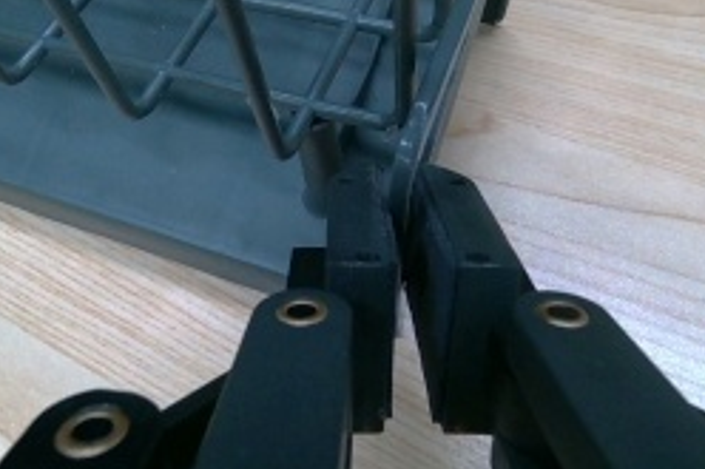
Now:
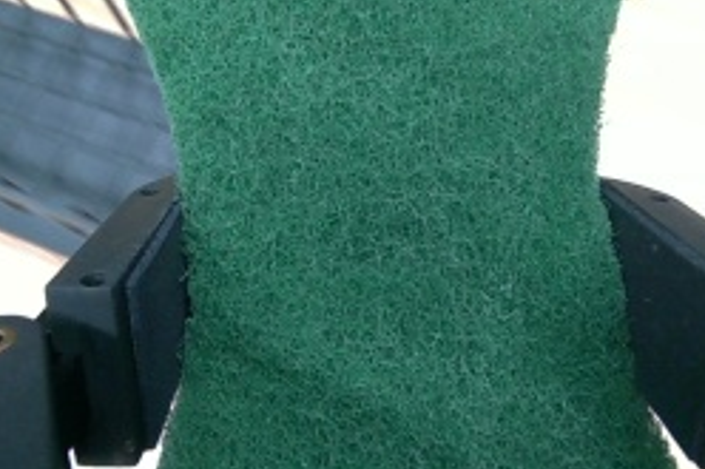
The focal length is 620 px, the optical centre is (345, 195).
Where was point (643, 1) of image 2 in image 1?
out of view
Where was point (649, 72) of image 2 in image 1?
out of view
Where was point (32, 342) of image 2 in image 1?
on the gripper
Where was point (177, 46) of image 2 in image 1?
out of view
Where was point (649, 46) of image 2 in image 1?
out of view
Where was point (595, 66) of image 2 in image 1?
out of view
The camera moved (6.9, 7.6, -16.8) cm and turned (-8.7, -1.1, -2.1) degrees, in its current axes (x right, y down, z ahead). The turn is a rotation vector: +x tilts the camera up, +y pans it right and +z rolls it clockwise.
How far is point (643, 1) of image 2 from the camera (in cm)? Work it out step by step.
In image 1: out of view, so can't triangulate
Depth ≈ 29.0 cm
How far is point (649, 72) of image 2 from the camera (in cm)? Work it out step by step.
In image 1: out of view, so can't triangulate
Depth ≈ 27.6 cm
